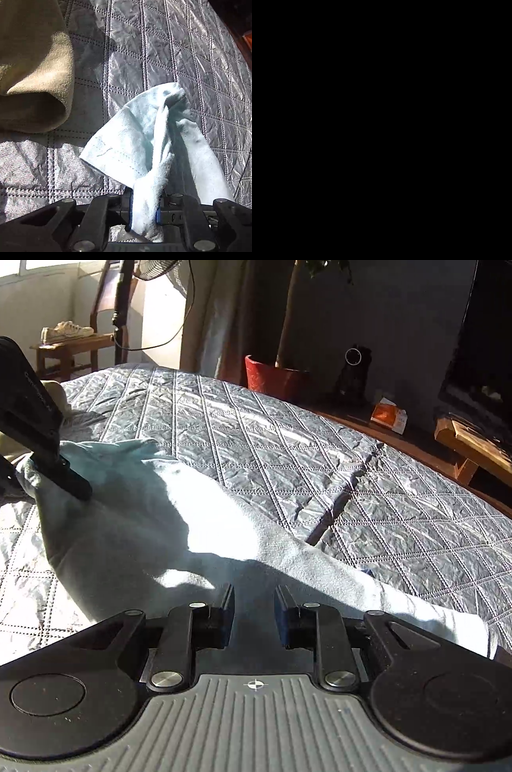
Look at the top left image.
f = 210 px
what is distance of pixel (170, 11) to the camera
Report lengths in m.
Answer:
about 0.291 metres
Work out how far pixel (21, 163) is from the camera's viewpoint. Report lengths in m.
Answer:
about 0.140 metres
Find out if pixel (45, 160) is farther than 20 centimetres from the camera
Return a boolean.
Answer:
false
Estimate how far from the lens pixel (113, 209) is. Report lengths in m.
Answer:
about 0.094 metres
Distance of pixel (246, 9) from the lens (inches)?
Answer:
about 30.4 inches
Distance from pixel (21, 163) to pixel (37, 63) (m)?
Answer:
about 0.075 metres
